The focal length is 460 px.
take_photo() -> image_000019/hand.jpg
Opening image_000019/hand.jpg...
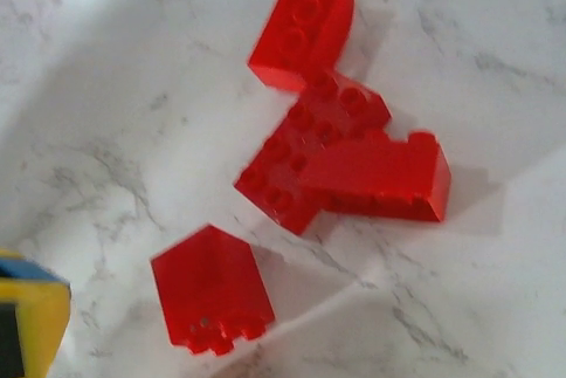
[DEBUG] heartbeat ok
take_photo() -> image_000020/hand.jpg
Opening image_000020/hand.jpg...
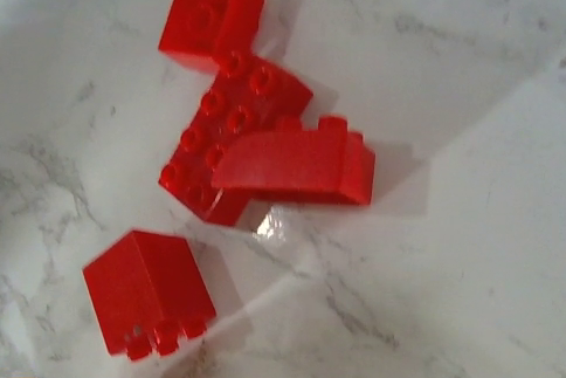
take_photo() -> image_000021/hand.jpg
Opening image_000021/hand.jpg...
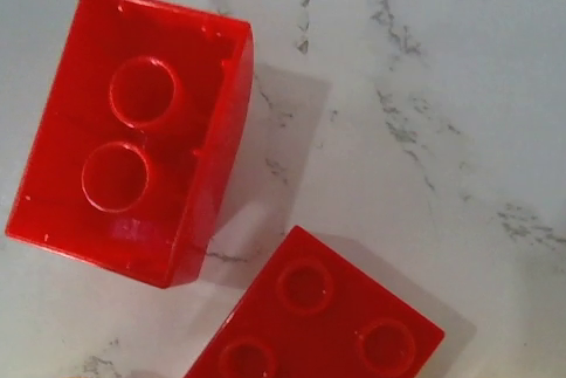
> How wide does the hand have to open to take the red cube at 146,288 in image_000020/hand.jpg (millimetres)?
43 mm
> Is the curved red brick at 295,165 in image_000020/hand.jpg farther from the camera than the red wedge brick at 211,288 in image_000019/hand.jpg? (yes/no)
no
